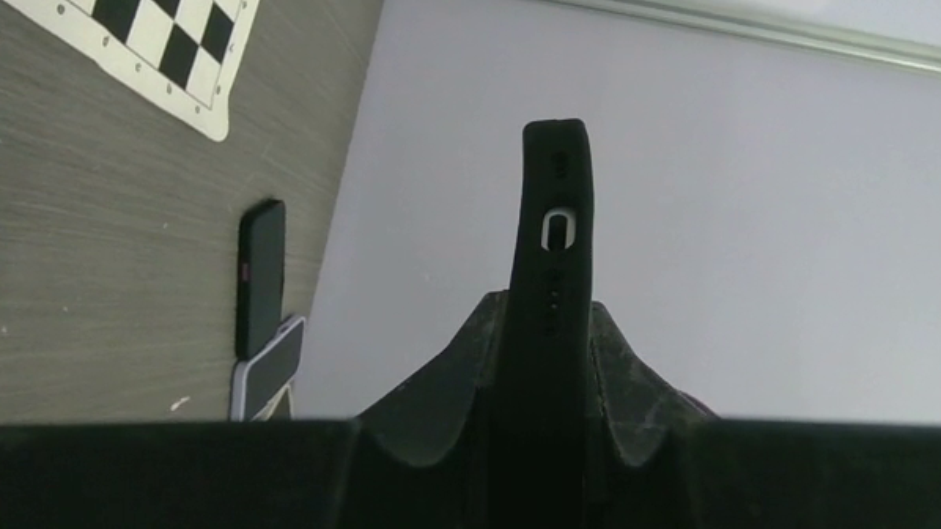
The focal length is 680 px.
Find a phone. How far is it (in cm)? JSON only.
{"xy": [263, 219], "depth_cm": 63.9}
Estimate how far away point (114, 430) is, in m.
0.034
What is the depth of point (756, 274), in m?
0.919
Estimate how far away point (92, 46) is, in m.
0.385
